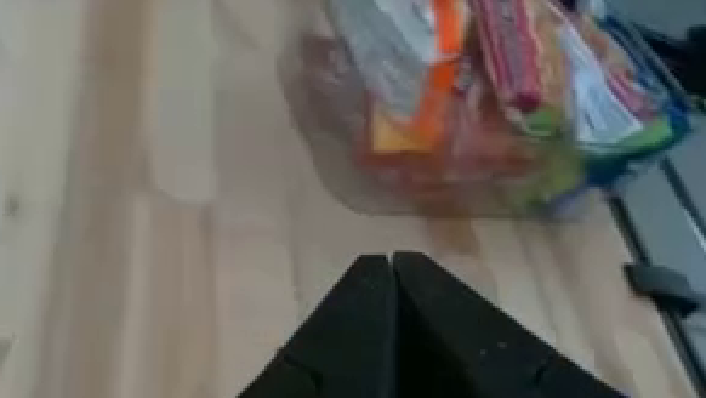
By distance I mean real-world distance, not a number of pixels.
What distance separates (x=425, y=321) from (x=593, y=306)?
1.539 feet

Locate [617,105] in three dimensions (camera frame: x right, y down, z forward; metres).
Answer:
(0.178, -0.063, 0.534)

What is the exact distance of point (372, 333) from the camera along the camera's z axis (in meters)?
0.080

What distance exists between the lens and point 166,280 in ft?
1.262

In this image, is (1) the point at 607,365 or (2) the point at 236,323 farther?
(1) the point at 607,365

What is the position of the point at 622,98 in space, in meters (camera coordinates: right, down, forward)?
(0.182, -0.069, 0.536)

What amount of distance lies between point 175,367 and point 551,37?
29.3cm

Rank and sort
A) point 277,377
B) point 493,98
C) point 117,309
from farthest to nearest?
point 493,98, point 117,309, point 277,377

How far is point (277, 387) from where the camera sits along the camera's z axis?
69 millimetres

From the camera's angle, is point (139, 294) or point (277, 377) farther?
point (139, 294)

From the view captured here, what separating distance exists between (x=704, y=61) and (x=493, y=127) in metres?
0.494

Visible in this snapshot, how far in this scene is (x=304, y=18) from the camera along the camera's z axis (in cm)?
59.7

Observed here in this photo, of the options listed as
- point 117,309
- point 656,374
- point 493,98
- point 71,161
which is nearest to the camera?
point 117,309

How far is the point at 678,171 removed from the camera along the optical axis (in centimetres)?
259.0

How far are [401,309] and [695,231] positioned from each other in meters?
2.514

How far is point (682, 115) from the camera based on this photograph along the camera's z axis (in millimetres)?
534

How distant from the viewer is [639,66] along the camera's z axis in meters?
0.559

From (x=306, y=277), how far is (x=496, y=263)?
0.142 m

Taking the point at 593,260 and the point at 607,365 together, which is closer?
the point at 607,365

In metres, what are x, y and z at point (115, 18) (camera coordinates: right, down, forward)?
(-0.153, -0.116, 0.496)

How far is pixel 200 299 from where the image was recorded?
1.267ft

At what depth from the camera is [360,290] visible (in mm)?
92

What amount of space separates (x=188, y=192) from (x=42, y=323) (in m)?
0.115
